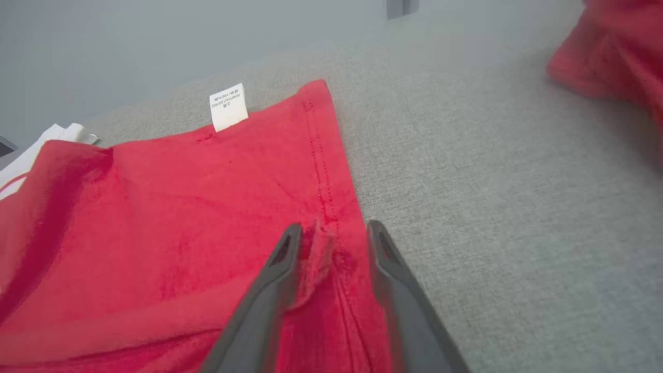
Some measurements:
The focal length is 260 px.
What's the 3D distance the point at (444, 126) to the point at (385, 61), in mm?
Roughly 88 mm in a straight line.
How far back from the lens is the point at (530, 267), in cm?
About 9.6 cm.
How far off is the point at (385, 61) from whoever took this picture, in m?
That's 0.195 m.
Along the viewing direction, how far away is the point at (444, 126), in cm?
14.3 cm or so.
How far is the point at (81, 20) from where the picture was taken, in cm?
That's 42.7 cm.
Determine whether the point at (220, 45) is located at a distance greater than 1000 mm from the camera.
No.
